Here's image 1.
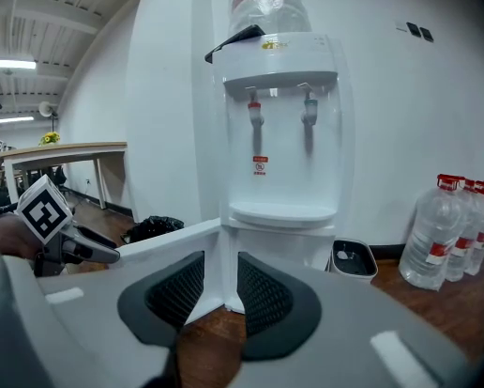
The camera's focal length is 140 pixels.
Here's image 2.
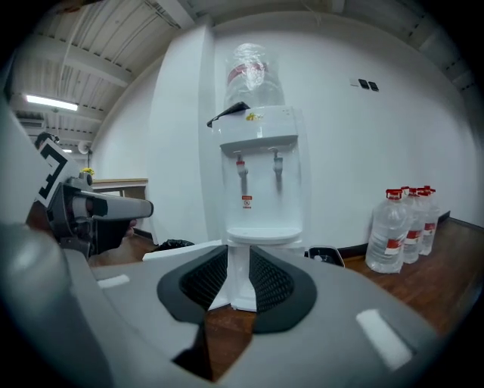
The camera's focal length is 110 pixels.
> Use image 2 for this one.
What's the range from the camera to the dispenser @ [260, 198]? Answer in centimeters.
36.0 cm.
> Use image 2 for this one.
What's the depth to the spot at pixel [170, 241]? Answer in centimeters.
58.1 cm.
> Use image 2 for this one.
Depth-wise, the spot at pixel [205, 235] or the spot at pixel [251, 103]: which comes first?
The spot at pixel [251, 103].
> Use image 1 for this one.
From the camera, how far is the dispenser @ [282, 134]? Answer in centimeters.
28.8 cm.
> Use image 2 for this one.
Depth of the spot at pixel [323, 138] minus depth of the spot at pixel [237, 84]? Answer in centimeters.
23.1 cm.
